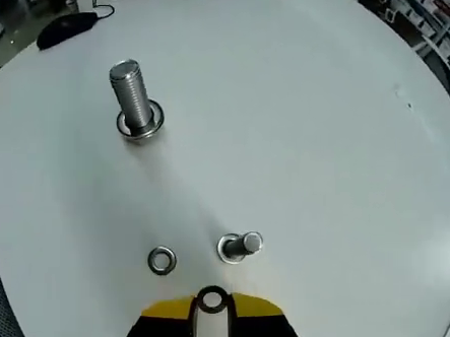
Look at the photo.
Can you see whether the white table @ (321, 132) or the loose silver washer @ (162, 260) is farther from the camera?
white table
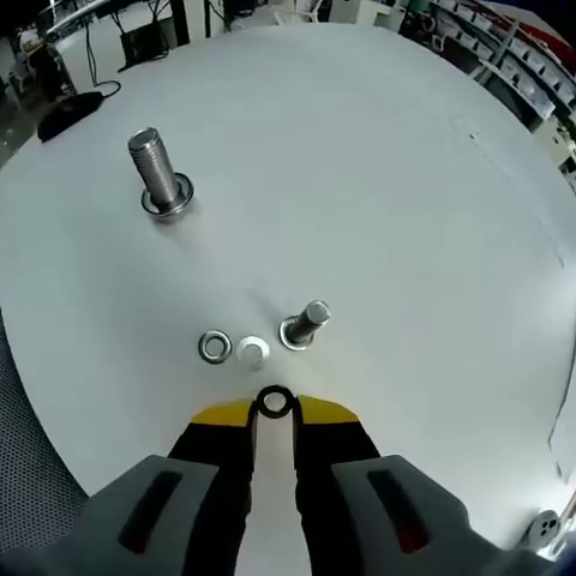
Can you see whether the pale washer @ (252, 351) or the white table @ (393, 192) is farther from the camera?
white table
